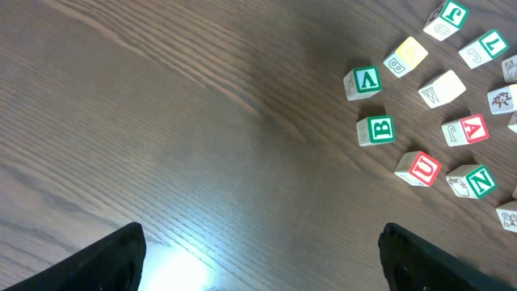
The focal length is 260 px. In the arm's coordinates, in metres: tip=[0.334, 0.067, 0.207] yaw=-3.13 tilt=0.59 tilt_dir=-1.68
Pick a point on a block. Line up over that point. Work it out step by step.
Block: pixel (408, 55)
Where the gripper would land: (244, 198)
Gap right in the picture ≈ 0.189 m
Gap up in the picture ≈ 0.169 m
Picture right, in the arm's axes = (cos(yaw), sin(yaw)) = (cos(-3.13), sin(-3.13)) = (-1.000, -0.012)
Picture up, in the arm's axes = (-sin(yaw), cos(yaw)) = (0.012, -1.000)
Move = gap right × picture right + gap up × picture up = 0.189 × (-1.000, -0.012) + 0.169 × (0.012, -1.000) = (-0.187, -0.171) m
New position = tip + move = (0.334, 0.067) + (-0.187, -0.171) = (0.147, -0.104) m
Distance to move = √((-0.187)² + (-0.171)²) = 0.253 m
Lined up to begin with (within 0.02 m)? 0.253 ≥ 0.02, so no
